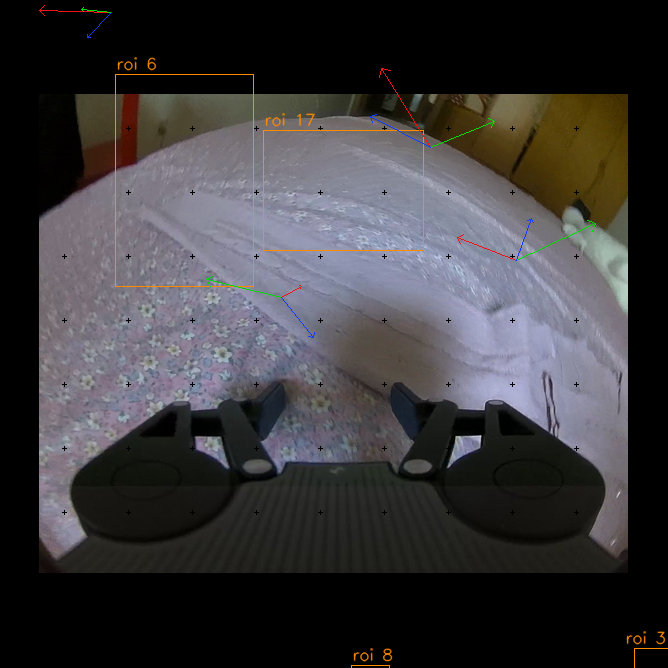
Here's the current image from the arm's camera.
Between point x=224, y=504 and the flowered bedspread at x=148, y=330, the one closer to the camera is point x=224, y=504.
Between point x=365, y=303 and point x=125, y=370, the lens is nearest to point x=125, y=370.
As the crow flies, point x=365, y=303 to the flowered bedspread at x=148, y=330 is 0.169 metres.
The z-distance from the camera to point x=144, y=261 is 0.191 metres.
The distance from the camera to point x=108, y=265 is 0.177 metres.
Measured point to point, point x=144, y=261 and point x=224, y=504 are 0.225 metres apart.
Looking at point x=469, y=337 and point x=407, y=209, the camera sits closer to point x=469, y=337.
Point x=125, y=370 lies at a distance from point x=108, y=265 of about 0.116 metres.
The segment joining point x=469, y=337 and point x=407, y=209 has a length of 0.215 metres.
